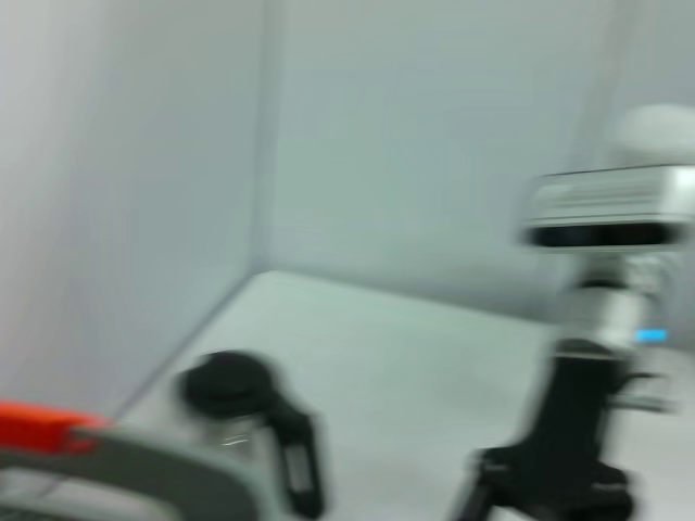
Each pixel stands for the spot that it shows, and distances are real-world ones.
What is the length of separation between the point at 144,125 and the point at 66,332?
0.20m

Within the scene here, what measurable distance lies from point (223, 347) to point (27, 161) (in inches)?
13.29

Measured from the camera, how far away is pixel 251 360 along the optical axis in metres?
0.55

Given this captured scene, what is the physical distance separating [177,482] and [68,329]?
0.26 metres

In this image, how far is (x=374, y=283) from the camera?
0.90 metres

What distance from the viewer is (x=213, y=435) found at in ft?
1.68

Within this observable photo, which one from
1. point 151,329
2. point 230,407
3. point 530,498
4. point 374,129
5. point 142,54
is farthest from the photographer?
point 374,129

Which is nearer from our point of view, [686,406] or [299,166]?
[686,406]

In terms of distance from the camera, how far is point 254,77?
82.0 cm

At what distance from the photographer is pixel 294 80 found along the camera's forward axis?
800 millimetres

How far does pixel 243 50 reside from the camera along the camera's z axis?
79.3 cm

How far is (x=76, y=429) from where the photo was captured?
351 millimetres

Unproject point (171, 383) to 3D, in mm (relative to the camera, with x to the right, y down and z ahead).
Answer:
(-176, 125, 692)

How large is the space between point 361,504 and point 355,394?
5.73 inches

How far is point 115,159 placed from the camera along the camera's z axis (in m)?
0.58

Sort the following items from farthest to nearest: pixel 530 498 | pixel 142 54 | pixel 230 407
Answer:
1. pixel 142 54
2. pixel 230 407
3. pixel 530 498

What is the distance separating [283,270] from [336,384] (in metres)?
0.25

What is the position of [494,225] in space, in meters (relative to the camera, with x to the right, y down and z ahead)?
(0.192, -0.049, 0.826)

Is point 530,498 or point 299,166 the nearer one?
point 530,498

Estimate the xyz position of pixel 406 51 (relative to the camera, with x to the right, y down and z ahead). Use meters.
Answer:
(0.075, -0.243, 0.758)

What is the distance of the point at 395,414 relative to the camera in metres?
0.67

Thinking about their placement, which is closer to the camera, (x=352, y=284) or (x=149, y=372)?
(x=149, y=372)

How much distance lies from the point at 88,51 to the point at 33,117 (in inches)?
3.16
